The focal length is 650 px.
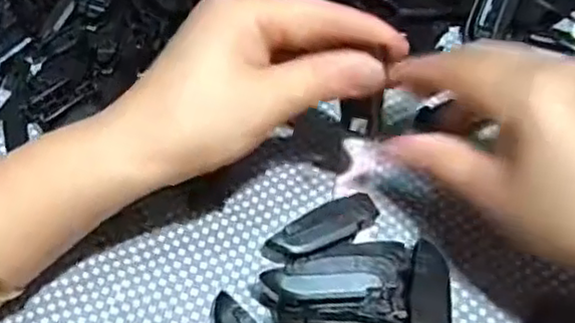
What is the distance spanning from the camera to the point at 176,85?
244mm

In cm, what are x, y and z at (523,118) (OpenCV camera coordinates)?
(8.6, -1.7, 25.9)

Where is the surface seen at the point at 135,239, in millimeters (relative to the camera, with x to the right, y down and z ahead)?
(-75, 38, 317)

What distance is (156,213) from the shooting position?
325mm

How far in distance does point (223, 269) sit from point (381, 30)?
133 mm

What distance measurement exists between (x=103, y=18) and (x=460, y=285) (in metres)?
0.221

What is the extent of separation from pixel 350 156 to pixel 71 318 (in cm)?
16.0

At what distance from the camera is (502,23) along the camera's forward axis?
0.382m

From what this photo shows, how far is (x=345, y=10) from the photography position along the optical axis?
0.261 meters

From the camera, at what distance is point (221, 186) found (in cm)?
33.7

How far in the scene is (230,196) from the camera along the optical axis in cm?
33.3

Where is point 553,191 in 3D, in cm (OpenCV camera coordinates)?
(9.4, 1.0, 25.6)

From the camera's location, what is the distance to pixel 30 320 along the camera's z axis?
29.1cm

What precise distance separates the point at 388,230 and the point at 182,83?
5.47 inches

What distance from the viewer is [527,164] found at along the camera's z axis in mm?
259

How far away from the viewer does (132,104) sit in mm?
246
